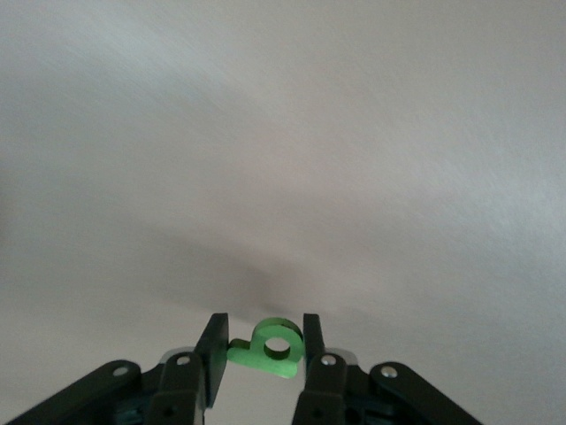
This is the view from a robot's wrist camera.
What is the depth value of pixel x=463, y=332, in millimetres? 184mm.
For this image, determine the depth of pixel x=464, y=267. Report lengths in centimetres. 17.7cm.
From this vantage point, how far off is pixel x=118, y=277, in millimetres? 190mm.
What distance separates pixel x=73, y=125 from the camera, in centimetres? 17.5cm.
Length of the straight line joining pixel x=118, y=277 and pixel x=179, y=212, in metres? 0.053m.
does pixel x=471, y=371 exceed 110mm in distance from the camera Yes.
